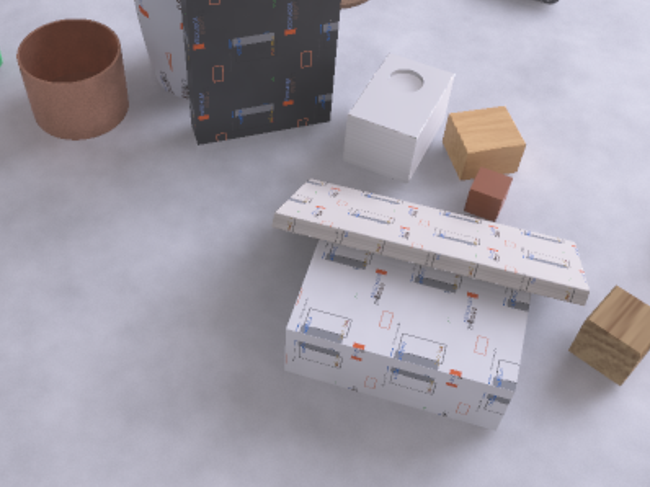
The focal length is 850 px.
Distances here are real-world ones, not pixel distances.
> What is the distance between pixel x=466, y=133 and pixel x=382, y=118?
2.3 inches
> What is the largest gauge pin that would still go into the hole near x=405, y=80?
0.9 inches
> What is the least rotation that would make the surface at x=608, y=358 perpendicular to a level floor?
0 degrees
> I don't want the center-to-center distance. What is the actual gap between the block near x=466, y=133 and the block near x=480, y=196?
0.3 inches
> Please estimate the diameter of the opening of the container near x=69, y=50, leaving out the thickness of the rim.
2.6 inches
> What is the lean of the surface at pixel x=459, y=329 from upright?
90 degrees
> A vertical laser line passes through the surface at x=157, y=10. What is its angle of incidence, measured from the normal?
88 degrees
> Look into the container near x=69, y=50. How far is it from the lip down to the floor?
1.8 inches
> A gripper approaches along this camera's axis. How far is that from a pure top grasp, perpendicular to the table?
39 degrees
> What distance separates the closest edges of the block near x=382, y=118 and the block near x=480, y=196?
1.6 inches
